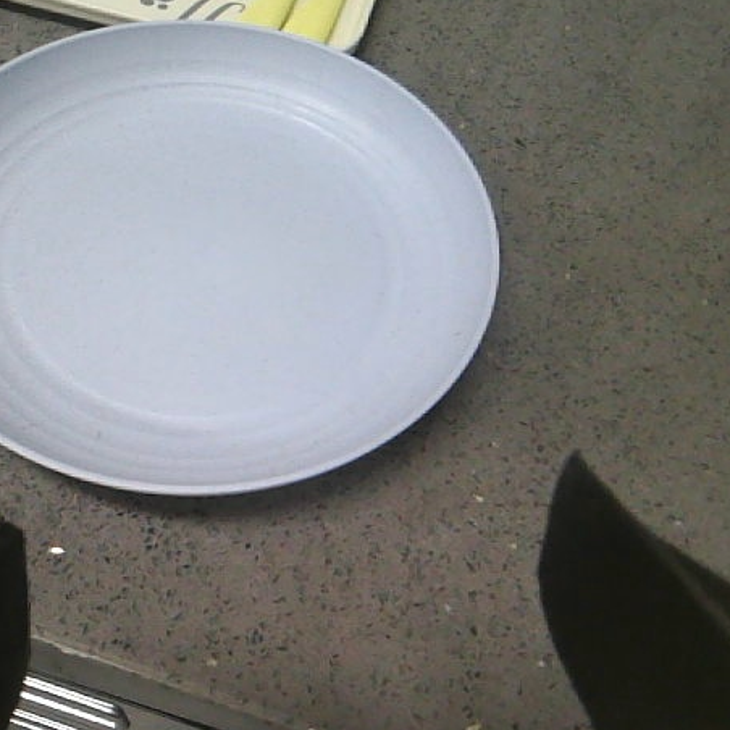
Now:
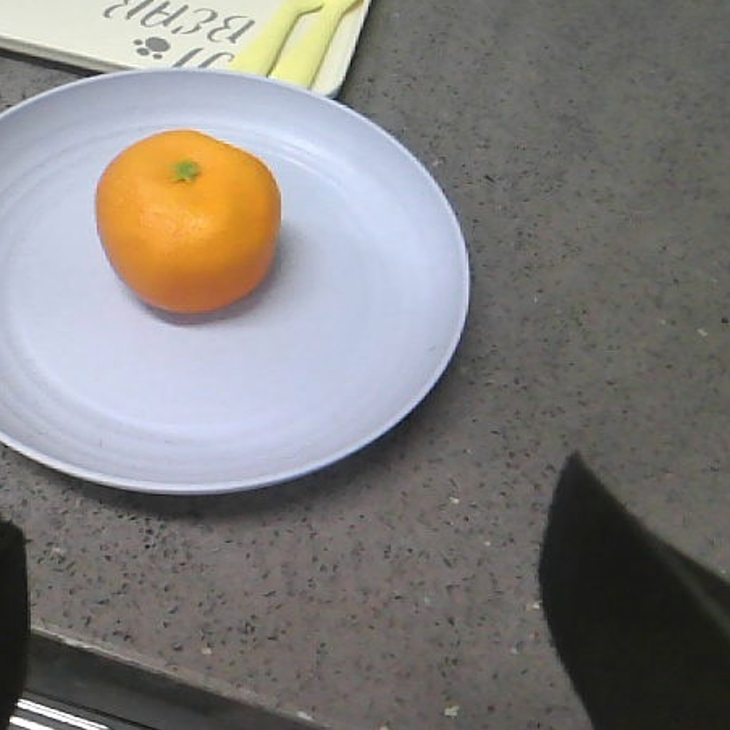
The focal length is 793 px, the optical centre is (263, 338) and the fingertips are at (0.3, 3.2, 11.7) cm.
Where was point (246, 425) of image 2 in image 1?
[255, 416]
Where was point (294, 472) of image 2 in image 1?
[308, 472]
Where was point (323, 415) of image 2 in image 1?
[339, 406]
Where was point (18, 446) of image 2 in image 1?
[8, 442]
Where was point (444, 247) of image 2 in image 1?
[472, 222]
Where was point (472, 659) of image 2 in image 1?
[496, 672]
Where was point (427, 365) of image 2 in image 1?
[452, 352]
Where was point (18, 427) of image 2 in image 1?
[10, 418]
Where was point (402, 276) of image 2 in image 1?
[426, 253]
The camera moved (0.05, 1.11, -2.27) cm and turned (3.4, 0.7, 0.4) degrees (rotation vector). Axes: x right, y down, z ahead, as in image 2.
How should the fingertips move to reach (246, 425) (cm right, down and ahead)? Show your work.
Same point in image 1: (255, 416)
Lens distortion: small
Corrected for the turn = (255, 416) rotated by (-3.4, -0.7, -0.4) degrees = (246, 464)
Parallax in y = 464 - 425 = 39 px
Pixels from centre = 464 - 338 = 126 px
Depth = (focal length · move down - pixels from centre · move ahead) / parallax = (793 · 1.11 - 126 · (-2.27)) / 39 = (880.23 - (-286.02)) / 39 = 1166.25 / 39 = 29.9 cm
Right of the camera = (x - centre x) · depth / focal length = (246 - 263) · 29.9 / 793 = -0.6 cm
Down from the camera = (y - centre y) · depth / focal length = (425 - 338) · 29.9 / 793 = 3.3 cm
From the fingertips = (right, down, depth) - fingertips = (-0.6, 3.3, 29.9) - (0.3, 3.2, 11.7) = (-0.9, 0.1, 18.2) cm
Between the fingers? no
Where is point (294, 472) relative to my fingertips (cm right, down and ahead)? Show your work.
Same point in image 1: (308, 472)
Lens distortion: small
Corrected for the turn = (308, 472) rotated by (-3.4, -0.7, -0.4) degrees = (300, 521)
Parallax in y = 521 - 472 = 49 px
Pixels from centre = 521 - 338 = 183 px
Depth = (focal length · move down - pixels from centre · move ahead) / parallax = (793 · 1.11 - 183 · (-2.27)) / 49 = (880.23 - (-415.41)) / 49 = 1295.64 / 49 = 26.4 cm
Right of the camera = (x - centre x) · depth / focal length = (294 - 263) · 26.4 / 793 = 1.0 cm
Down from the camera = (y - centre y) · depth / focal length = (472 - 338) · 26.4 / 793 = 4.5 cm
From the fingertips = (right, down, depth) - fingertips = (1.0, 4.5, 26.4) - (0.3, 3.2, 11.7) = (0.7, 1.3, 14.7) cm
Between the fingers? no
